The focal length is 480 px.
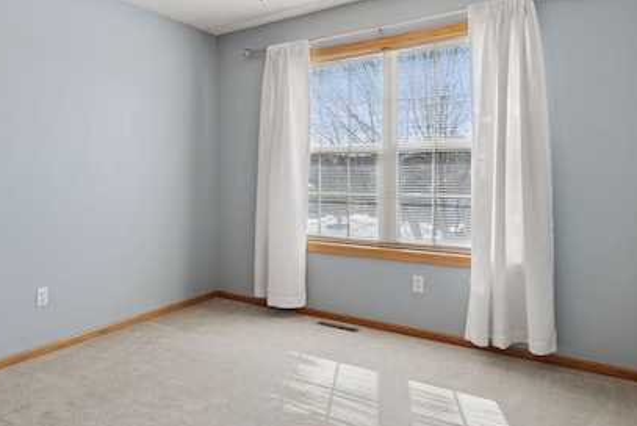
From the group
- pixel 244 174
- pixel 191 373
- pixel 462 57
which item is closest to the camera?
pixel 191 373

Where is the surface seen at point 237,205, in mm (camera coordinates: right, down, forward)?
(-779, -71, 4505)

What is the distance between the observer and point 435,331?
3.63 meters

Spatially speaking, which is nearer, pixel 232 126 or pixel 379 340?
pixel 379 340

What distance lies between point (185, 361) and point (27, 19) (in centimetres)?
243

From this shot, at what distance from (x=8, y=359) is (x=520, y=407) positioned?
2937 millimetres

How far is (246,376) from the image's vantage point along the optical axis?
2875 mm

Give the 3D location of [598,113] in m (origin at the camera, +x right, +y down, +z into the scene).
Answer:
(1.62, -0.59, 3.02)

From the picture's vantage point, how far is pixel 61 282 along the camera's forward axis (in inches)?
126

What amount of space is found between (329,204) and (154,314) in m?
1.72

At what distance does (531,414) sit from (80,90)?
336 centimetres

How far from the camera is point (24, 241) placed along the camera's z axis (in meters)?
2.93

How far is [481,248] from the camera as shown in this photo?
3265 millimetres

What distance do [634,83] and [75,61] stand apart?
3.51m

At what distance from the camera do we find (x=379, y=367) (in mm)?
3122

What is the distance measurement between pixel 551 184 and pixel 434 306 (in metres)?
1.14

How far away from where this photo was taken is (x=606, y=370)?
3.09 metres

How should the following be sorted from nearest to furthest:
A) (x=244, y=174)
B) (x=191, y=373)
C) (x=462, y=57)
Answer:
(x=191, y=373), (x=462, y=57), (x=244, y=174)

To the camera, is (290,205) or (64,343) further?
(290,205)

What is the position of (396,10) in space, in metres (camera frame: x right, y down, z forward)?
(0.57, -1.52, 3.62)

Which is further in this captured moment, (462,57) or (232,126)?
(232,126)

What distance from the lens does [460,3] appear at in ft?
11.1

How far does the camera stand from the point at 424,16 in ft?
11.5
